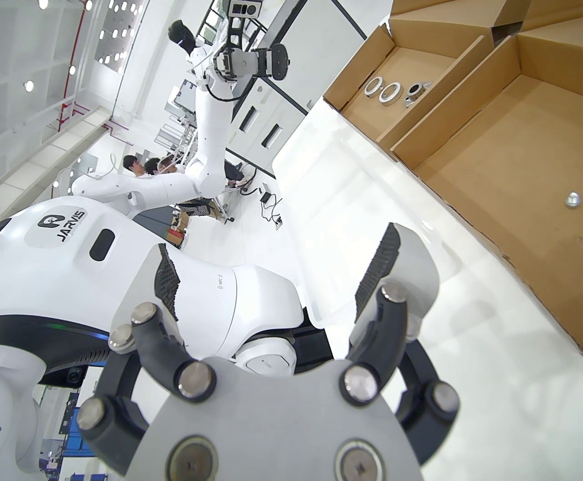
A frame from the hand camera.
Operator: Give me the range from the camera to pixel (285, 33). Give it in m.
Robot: 0.734 meters
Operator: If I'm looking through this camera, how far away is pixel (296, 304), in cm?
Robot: 56.6 centimeters
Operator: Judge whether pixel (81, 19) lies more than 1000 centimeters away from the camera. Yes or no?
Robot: no
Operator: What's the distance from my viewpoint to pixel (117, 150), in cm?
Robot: 605.7 centimeters
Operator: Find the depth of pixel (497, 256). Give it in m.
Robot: 0.229 meters
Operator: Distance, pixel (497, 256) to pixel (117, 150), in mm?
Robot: 7993 millimeters
